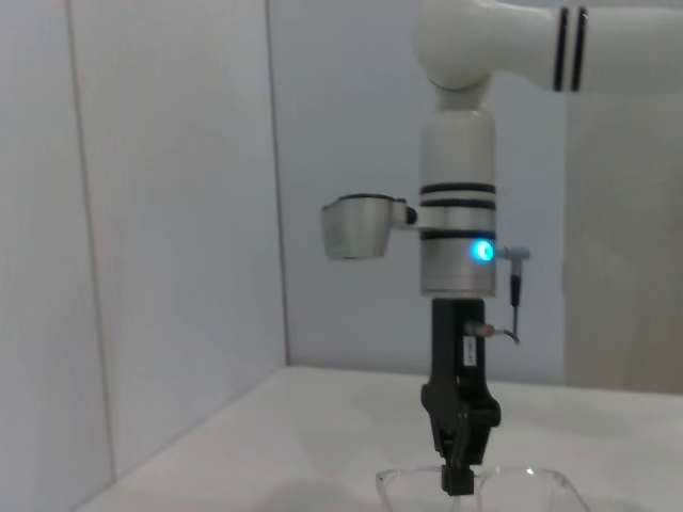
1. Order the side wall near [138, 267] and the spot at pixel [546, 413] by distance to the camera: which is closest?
side wall near [138, 267]
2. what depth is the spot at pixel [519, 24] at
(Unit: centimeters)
42.5
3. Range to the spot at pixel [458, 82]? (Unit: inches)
18.1
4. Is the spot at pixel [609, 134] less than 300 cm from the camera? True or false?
True
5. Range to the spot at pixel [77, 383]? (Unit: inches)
22.4
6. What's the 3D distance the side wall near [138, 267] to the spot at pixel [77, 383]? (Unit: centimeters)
13.0
